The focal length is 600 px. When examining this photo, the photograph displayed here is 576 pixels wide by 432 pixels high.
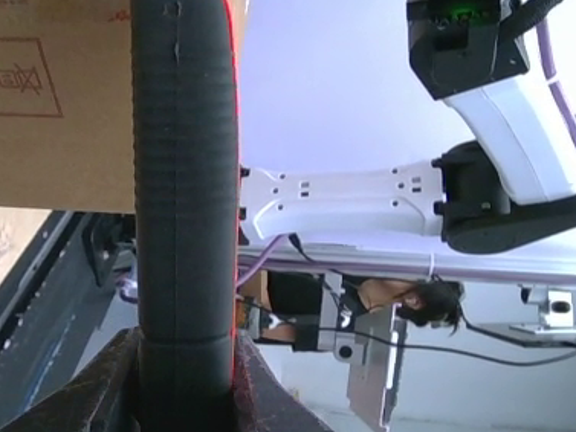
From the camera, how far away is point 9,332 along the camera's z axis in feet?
1.403

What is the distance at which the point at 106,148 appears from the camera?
0.149 m

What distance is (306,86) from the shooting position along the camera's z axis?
0.881 meters

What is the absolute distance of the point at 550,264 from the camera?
96.8 cm

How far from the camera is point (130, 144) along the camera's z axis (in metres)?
0.148

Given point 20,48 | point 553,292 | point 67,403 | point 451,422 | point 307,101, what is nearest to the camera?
point 67,403

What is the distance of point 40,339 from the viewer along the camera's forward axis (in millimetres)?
474

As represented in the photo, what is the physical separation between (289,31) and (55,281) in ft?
1.656

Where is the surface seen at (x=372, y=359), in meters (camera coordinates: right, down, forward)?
(0.127, 0.220, 0.925)

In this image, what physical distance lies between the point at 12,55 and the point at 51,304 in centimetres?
40.6

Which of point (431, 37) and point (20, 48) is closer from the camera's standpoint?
point (20, 48)

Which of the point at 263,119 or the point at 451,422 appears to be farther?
the point at 451,422

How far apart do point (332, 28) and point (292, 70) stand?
8.0 cm

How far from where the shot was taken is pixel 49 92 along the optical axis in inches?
5.38

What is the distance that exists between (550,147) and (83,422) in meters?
0.450

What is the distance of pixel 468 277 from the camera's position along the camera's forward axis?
0.990 m

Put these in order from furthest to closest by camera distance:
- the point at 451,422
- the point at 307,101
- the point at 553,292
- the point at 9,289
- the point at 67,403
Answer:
the point at 451,422
the point at 553,292
the point at 307,101
the point at 9,289
the point at 67,403

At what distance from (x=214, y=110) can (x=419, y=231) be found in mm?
517

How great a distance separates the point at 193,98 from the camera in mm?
91

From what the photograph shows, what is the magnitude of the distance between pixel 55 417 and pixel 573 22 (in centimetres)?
83.5

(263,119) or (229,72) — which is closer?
(229,72)

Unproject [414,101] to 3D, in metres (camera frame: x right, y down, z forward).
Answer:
(0.179, -0.163, 0.886)

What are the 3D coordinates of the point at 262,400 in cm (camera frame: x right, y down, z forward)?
(-0.4, 2.9, 9.3)
